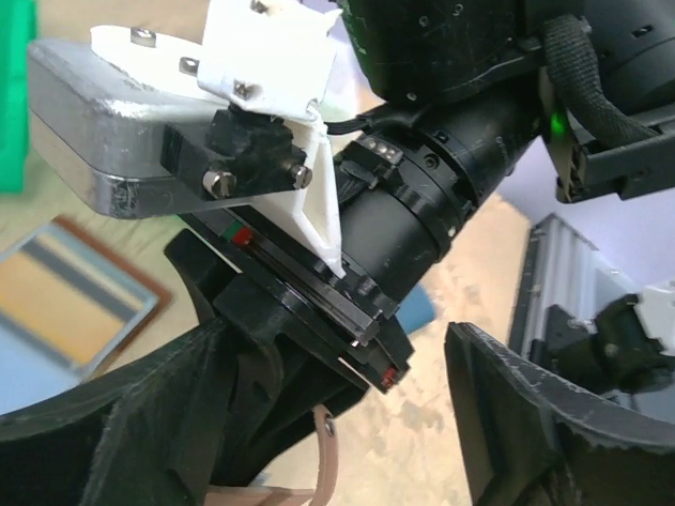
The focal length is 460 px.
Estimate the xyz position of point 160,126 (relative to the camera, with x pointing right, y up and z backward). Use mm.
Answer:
(-33, 24, -88)

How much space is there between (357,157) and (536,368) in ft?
0.328

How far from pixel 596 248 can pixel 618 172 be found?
0.649 metres

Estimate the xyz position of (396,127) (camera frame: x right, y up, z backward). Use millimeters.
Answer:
(22, 46, -169)

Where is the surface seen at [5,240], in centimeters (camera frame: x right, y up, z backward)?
(-23.4, 0.9, -33.7)

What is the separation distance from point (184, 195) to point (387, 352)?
105 millimetres

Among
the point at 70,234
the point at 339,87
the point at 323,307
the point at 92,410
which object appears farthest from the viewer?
the point at 339,87

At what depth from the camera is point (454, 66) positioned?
146 mm

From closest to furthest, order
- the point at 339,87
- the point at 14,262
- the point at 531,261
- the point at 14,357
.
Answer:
the point at 14,357, the point at 14,262, the point at 339,87, the point at 531,261

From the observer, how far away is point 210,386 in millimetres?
118

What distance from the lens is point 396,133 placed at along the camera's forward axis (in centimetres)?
17.1

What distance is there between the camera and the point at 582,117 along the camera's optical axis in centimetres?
15.5

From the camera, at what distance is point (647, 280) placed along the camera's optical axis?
2.320ft

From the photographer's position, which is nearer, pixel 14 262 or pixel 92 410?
pixel 92 410

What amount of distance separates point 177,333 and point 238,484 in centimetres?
17.7

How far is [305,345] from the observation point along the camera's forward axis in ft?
0.475

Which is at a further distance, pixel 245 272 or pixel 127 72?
pixel 245 272

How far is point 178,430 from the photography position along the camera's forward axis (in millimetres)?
98

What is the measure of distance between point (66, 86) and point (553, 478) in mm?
109

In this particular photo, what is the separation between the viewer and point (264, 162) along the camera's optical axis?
101mm

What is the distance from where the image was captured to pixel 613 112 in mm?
151

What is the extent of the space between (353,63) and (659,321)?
1.398 ft

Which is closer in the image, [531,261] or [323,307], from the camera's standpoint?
[323,307]
